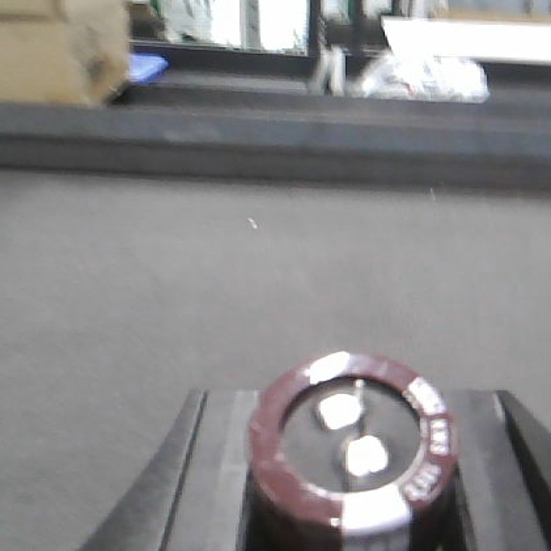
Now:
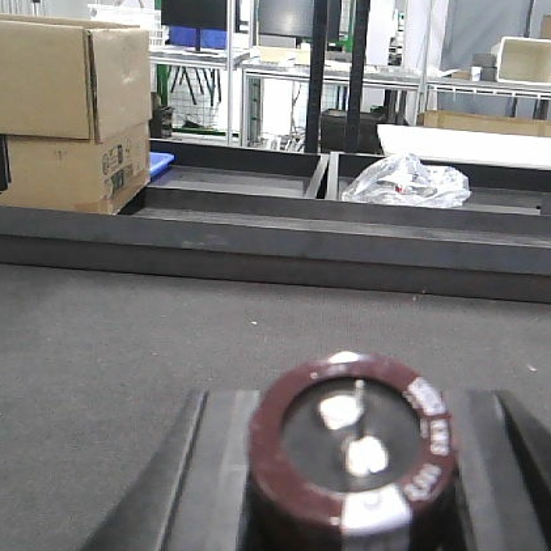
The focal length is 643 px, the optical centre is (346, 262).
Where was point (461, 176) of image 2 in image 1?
[477, 70]
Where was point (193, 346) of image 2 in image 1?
[184, 248]
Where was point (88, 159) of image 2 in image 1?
[54, 41]
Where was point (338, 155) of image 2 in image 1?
[343, 55]
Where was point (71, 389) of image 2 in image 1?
[45, 297]
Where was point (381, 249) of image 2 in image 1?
[394, 137]
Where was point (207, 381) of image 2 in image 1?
[201, 287]
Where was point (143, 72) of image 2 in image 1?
out of view
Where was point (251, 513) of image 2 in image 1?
on the gripper
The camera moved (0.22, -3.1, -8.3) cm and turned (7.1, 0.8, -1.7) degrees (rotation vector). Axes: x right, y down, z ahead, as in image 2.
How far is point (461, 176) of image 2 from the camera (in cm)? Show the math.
Match in image 1: (477, 70)
Lens distortion: small
Corrected for the turn = (477, 70) rotated by (-7.1, -0.8, 1.7) degrees = (468, 158)
Parallax in y = 158 - 176 = -18 px
Pixels from centre = 158 - 262 = -104 px
Depth = (focal length · move down - pixels from centre · move ahead) / parallax = (643 · (-3.1) - (-104) · (-8.3)) / (-18) = (-1993.3 - 863.2) / (-18) = -2856.5 / (-18) = 158.7 cm
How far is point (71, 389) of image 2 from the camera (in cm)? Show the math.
Match in image 1: (45, 297)
Lens distortion: small
Corrected for the turn = (45, 297) rotated by (-7.1, -0.8, 1.7) degrees = (28, 369)
Parallax in x = 28 - 71 = -43 px
Pixels from centre = 28 - 346 = -318 px
Depth = (focal length · move right - pixels from centre · move ahead) / parallax = (643 · 0.22 - (-318) · (-8.3)) / (-43) = (141.46 - 2639.4) / (-43) = -2497.94 / (-43) = 58.1 cm
